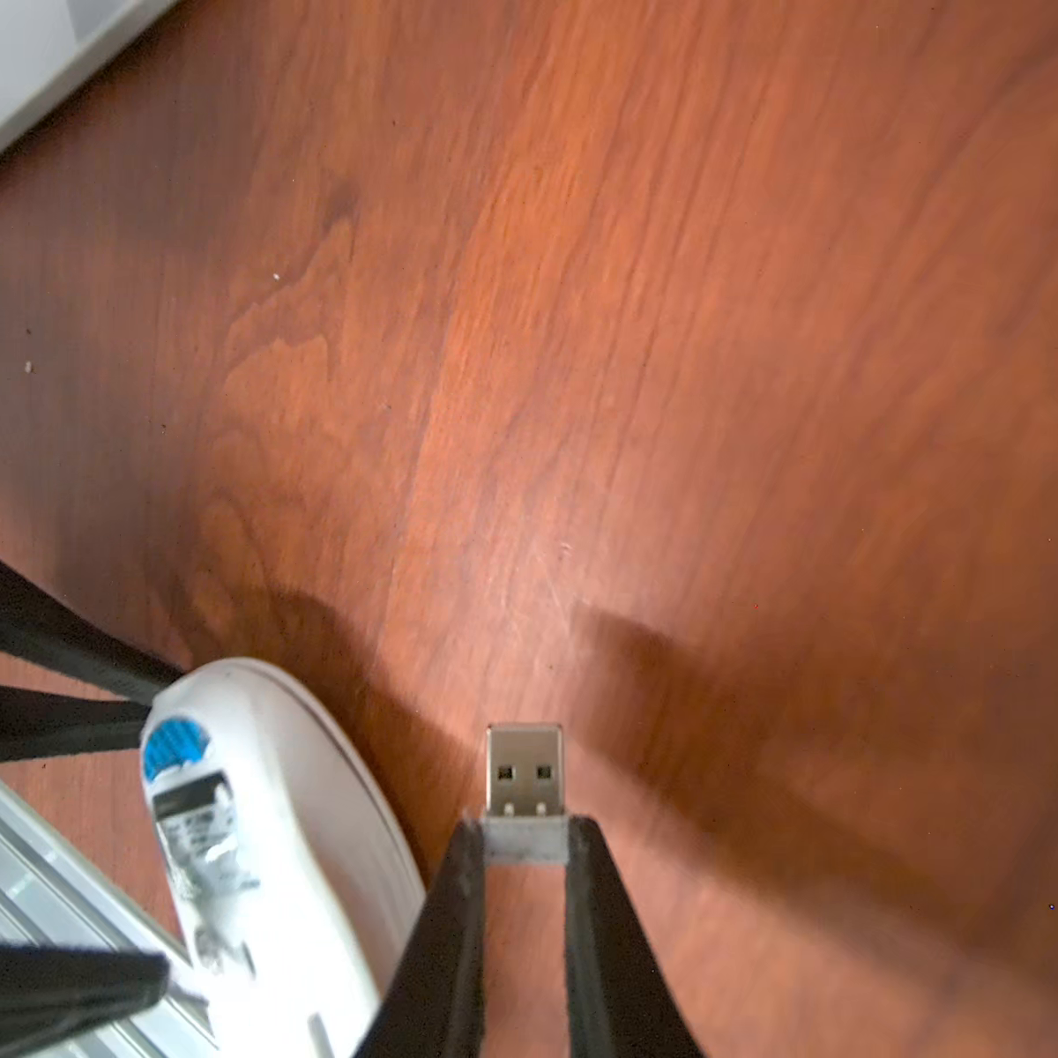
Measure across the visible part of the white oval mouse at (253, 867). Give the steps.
Actual span ≈ 5.2 cm
Edges: (172, 893), (396, 823)
Apparent span = √((396 - 172)² + (893 - 823)²) = 235 px
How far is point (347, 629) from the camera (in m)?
0.139
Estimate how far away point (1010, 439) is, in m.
0.086
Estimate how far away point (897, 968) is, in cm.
10.1
